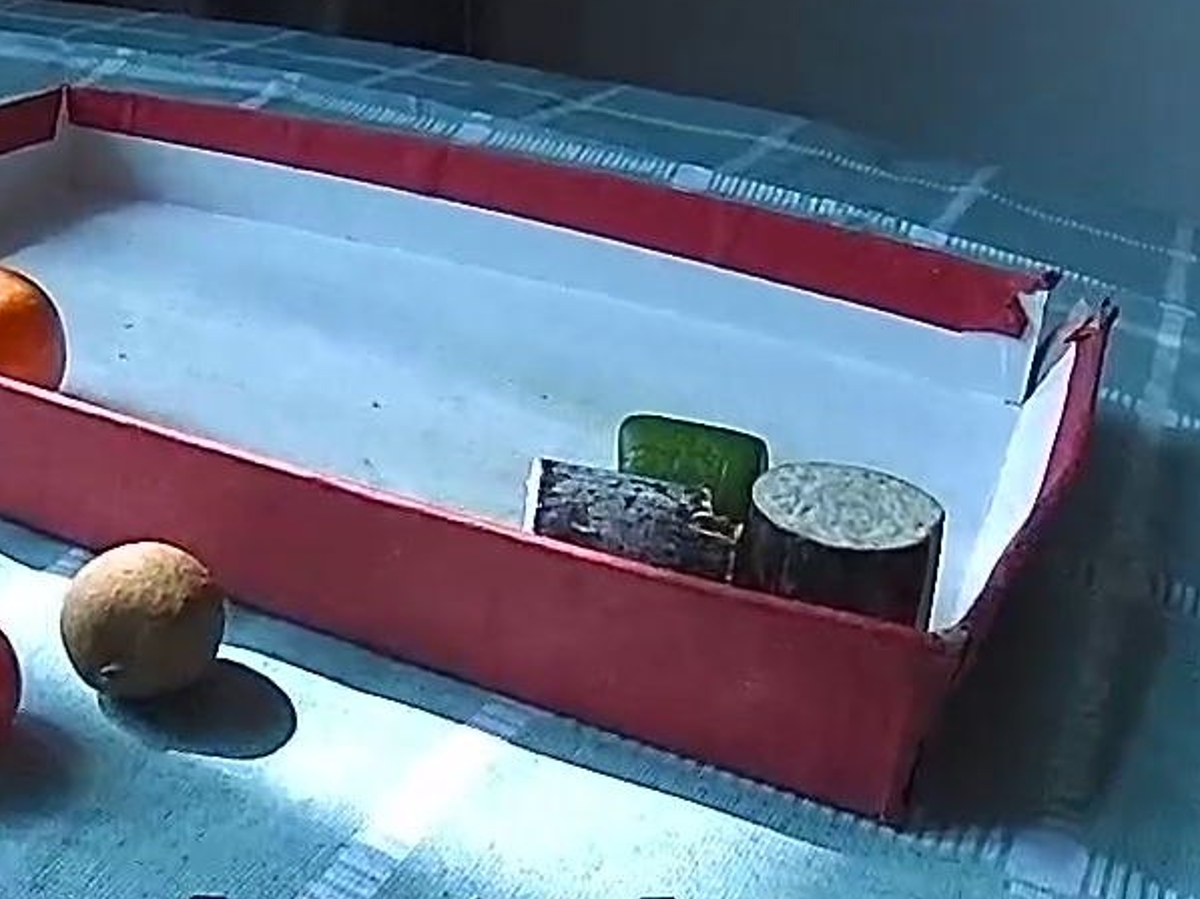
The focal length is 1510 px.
**Say the depth of the red box at pixel (408, 310). Measure in cm. Digits only.**
38.8

**will need to grip the brown round fruit at pixel (141, 619), how wide is it
Measure in cm. Digits only.**
2.6

